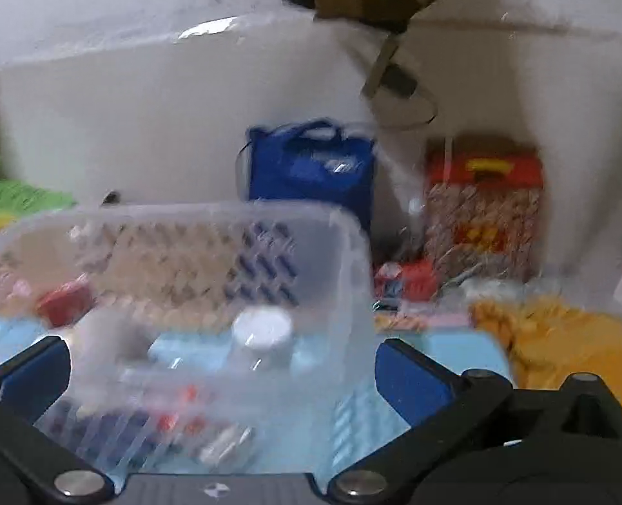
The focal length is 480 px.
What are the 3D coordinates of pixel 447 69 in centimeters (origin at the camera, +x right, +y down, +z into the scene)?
(28.9, -36.2, 90.0)

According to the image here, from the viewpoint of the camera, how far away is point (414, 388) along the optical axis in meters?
0.110

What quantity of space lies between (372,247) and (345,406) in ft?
2.492

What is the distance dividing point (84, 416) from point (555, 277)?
1.138m

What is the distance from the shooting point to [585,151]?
94.9 centimetres

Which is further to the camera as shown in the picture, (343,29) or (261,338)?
(343,29)

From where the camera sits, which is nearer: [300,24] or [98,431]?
[98,431]

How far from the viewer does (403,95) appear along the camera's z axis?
35.68 inches

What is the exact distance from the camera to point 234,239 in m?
0.372

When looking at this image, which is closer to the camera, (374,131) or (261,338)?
(261,338)

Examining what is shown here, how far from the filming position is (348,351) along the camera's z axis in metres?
0.219

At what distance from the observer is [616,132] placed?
36.06 inches

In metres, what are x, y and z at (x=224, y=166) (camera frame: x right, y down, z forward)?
(-0.189, -0.191, 1.039)

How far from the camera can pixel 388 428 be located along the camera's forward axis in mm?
332

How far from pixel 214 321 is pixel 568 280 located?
1.011 metres

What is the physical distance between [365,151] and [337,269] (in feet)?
2.053

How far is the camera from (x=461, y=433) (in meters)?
0.073

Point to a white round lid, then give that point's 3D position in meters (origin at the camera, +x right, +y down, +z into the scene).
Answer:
(262, 330), at (-0.030, 0.050, 0.307)
